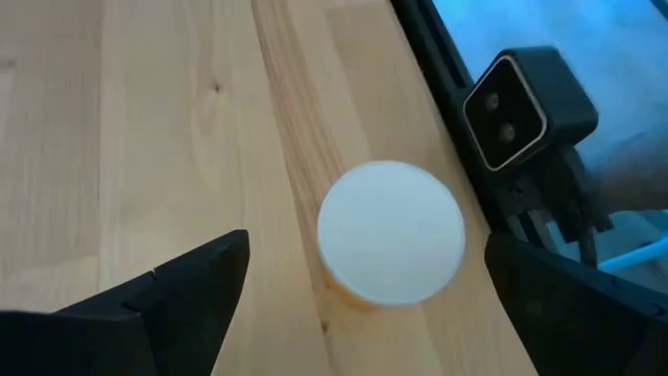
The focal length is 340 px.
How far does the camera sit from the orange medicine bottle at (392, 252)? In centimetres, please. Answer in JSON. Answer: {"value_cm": 10.7}
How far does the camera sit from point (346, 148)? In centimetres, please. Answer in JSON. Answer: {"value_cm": 19.7}
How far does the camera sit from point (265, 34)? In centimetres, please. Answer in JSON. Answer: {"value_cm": 22.8}
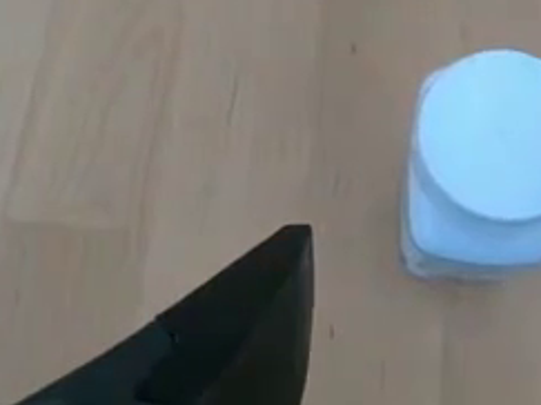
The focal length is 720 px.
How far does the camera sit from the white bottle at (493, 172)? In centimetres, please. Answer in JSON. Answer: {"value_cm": 14.7}
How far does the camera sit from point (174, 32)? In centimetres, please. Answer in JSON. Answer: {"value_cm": 25.5}
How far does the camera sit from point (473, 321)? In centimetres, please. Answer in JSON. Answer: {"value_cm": 22.1}
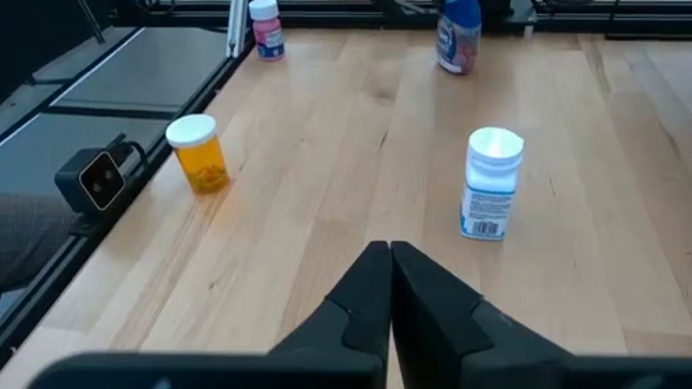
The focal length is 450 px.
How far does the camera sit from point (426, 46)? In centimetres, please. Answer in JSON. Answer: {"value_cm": 64.7}
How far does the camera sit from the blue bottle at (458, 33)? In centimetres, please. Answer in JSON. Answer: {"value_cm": 54.8}
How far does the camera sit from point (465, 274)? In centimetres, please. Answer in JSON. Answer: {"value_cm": 34.8}
